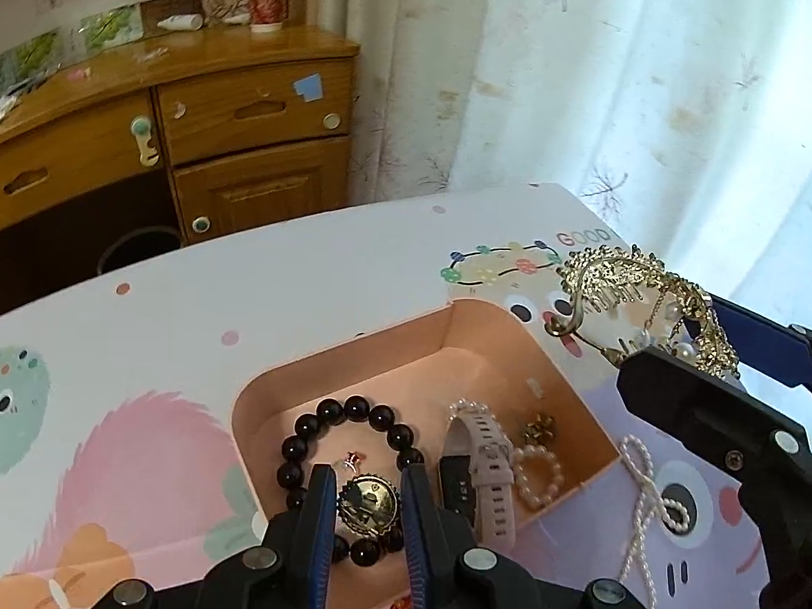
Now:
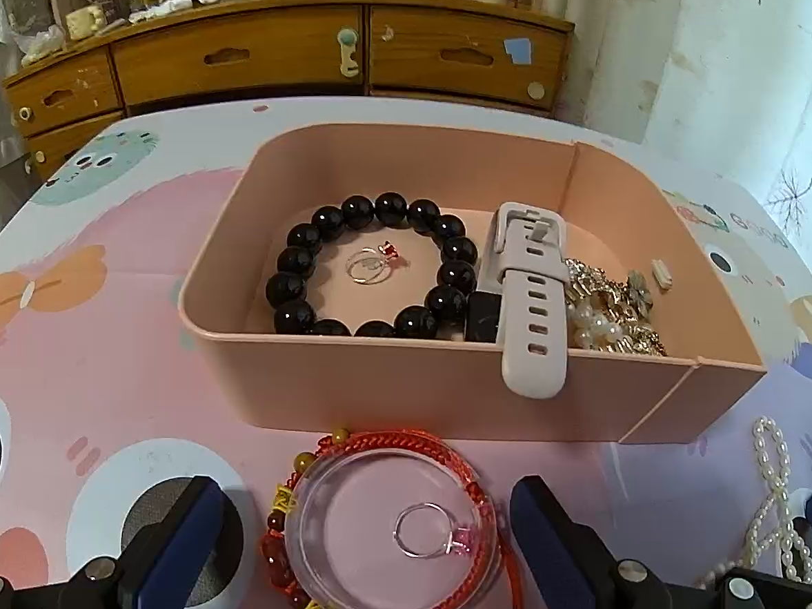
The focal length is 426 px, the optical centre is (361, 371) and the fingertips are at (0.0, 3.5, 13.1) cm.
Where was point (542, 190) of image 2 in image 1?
[427, 340]
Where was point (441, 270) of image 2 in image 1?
[398, 459]
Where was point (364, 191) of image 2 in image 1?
[305, 407]
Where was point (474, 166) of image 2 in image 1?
[376, 351]
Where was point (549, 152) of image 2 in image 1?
[432, 318]
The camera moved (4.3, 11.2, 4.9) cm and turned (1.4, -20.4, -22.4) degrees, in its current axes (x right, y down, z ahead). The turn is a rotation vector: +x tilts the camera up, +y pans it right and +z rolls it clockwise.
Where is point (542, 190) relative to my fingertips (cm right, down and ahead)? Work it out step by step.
In image 1: (427, 340)
Lens distortion: too large to triangulate
Depth ≈ 18.5 cm
Right of the camera ≈ 9.0 cm
Down from the camera ≈ -9.0 cm
Offset = (right, down, depth) - fingertips = (9.0, -9.0, 18.5) - (0.0, 3.5, 13.1) = (9.0, -12.5, 5.4) cm
Between the fingers? no
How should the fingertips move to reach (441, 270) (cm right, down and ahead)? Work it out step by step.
In image 1: (398, 459)
Lens distortion: small
Without the rotation = (398, 459) rotated by (-1.4, 20.4, 22.4) degrees = (515, 517)
Shift in y = 517 - 270 = 247 px
Pixels from centre = 517 - 371 = 146 px
Depth = (focal length × move down - pixels from centre × move ahead) / shift = (426 × 11.2 - 146 × 4.9) / 247 = (4771.2 - 715.4) / 247 = 4055.8 / 247 = 16.4 cm
Right of the camera ≈ 3.2 cm
Down from the camera ≈ -4.0 cm
Offset = (right, down, depth) - fingertips = (3.2, -4.0, 16.4) - (0.0, 3.5, 13.1) = (3.2, -7.5, 3.3) cm
Between the fingers? no
